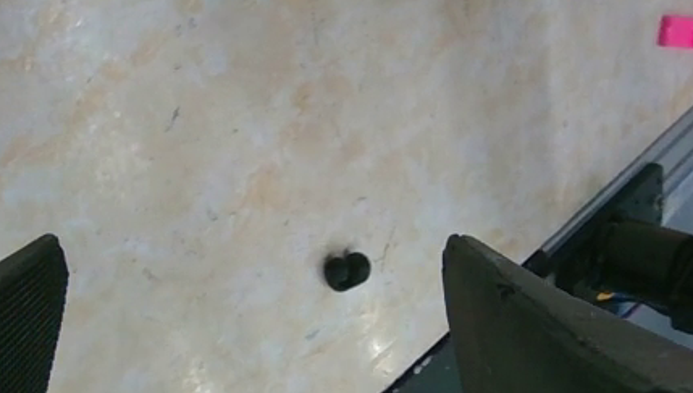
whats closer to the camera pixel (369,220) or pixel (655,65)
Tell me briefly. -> Should be pixel (369,220).
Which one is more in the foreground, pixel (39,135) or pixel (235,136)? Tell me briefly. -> Pretty sure it's pixel (39,135).
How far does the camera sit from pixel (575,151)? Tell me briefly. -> Estimated at 55.7 cm.
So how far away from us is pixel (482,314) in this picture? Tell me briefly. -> Roughly 12.8 cm from the viewpoint.
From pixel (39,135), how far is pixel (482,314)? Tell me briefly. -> I'd say 18.8 cm.
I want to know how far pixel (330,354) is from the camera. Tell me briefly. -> It's about 40.5 cm away.
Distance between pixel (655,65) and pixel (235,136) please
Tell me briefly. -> 44.2 cm or so.
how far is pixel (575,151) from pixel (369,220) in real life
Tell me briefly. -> Roughly 23.0 cm in a straight line.
